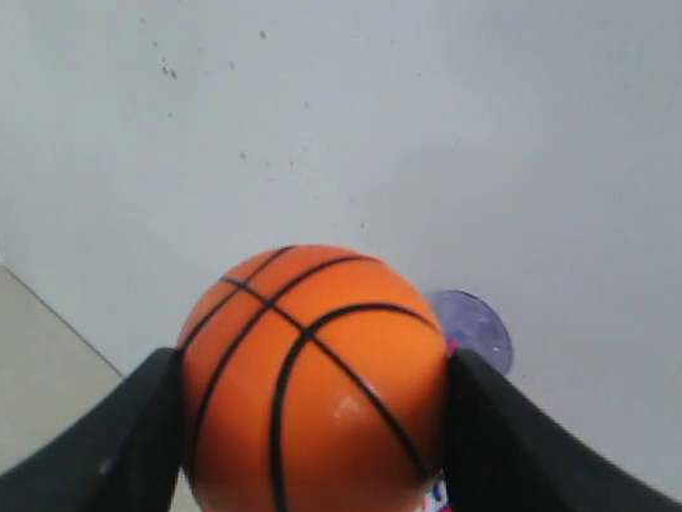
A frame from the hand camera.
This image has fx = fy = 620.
Which object lies further away from the lens, the spot at pixel [157, 184] or the orange ball @ [313, 393]? Answer: the spot at pixel [157, 184]
If you measured from the camera, would the spot at pixel [345, 328] or the spot at pixel [469, 284] be closer? Answer: the spot at pixel [345, 328]
what is distance of the spot at pixel [558, 265] to the camera
Use cm. Answer: 22.6 centimetres
